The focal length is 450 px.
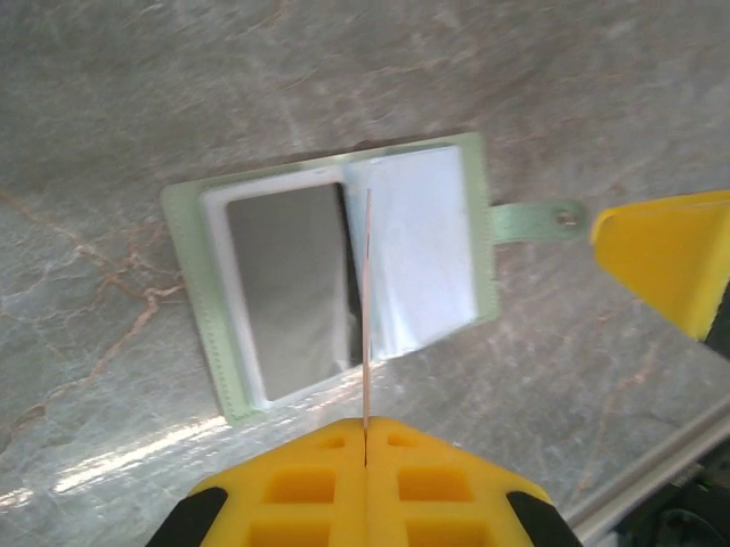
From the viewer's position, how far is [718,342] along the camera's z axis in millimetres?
108

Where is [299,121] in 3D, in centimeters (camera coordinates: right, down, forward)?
(-2.6, -6.6, 19.2)

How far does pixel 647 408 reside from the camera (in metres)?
0.366

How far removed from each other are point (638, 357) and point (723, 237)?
0.287m

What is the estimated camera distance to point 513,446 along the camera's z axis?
0.292 meters

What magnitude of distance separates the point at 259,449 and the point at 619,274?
0.164m

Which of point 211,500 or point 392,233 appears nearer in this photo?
point 211,500

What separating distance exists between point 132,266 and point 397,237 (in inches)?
4.49

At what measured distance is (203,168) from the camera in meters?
0.176

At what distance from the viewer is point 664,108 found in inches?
12.54

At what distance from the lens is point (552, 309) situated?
0.291 m

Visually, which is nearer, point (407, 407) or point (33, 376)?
point (33, 376)

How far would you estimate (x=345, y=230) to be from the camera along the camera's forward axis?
0.200m

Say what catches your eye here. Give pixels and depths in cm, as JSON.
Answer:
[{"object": "stud", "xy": [568, 220], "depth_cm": 22.7}]

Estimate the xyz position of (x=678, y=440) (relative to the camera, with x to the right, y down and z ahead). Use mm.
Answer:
(287, 150, 401)

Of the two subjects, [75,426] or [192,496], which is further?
[75,426]

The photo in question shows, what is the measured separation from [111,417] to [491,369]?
0.201m

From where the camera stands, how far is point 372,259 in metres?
0.210
